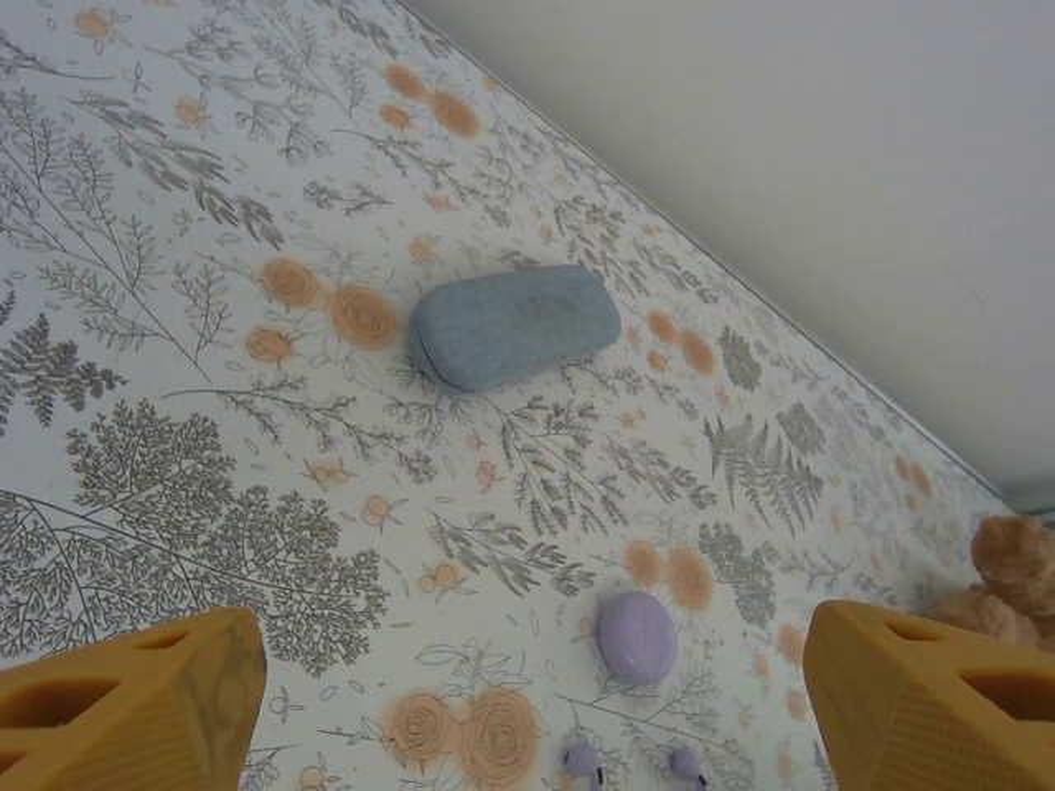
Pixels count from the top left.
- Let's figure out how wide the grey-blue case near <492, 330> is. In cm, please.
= 6.1
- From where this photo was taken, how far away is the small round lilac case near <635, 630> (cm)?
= 34.9
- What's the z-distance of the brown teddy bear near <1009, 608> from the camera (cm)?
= 53.8
